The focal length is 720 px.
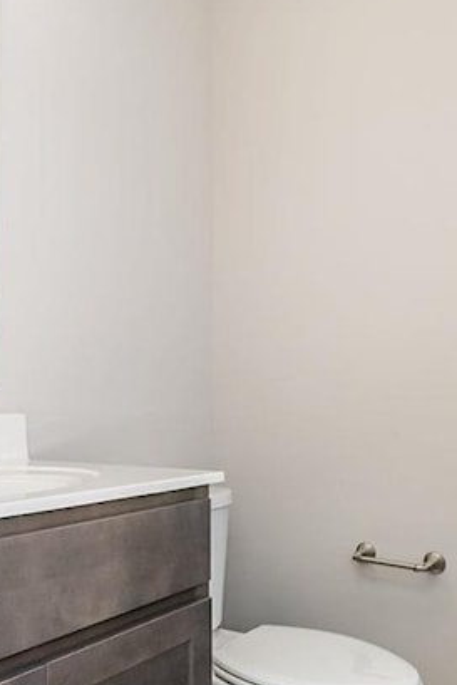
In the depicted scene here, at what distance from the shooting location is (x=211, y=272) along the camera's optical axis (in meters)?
2.26

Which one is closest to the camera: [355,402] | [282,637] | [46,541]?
[46,541]

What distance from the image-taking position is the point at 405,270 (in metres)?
1.90

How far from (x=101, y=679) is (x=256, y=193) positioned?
1.55 meters

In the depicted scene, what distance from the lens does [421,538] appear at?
1793 mm

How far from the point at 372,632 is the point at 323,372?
2.33 feet

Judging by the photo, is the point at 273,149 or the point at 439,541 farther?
the point at 273,149

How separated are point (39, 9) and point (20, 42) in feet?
0.35

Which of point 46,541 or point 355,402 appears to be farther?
point 355,402

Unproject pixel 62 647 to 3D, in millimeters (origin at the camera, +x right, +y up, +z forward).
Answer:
(-213, -395, 892)

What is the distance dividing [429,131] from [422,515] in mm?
963

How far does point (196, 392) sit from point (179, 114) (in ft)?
2.59

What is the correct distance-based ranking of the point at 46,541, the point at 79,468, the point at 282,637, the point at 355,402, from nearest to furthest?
the point at 46,541
the point at 79,468
the point at 282,637
the point at 355,402

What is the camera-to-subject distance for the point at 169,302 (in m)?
2.05

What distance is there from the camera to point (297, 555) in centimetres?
198

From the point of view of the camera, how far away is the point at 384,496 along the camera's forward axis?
6.11 ft

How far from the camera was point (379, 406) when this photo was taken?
6.23 ft

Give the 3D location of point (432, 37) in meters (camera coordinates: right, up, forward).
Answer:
(0.51, 0.74, 1.91)

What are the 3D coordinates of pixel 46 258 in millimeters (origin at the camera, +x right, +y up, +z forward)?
(-402, 175, 1635)

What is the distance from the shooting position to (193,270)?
7.12 ft

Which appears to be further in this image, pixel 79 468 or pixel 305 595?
pixel 305 595

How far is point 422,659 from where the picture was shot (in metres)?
1.76

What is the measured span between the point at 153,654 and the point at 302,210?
1.38m
